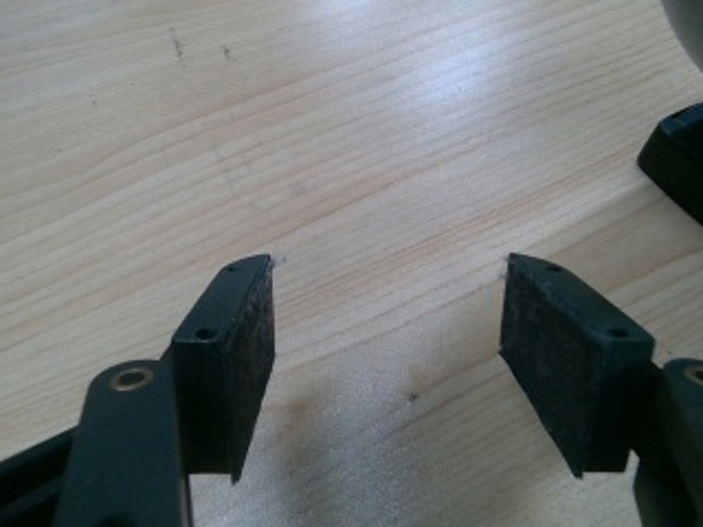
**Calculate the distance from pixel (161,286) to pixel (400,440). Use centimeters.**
8 cm

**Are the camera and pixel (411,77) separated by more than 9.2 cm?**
Yep

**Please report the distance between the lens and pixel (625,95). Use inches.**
7 in

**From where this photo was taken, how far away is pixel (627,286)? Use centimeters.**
13 cm

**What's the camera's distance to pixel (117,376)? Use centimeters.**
7 cm

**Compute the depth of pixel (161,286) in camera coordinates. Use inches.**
6 in

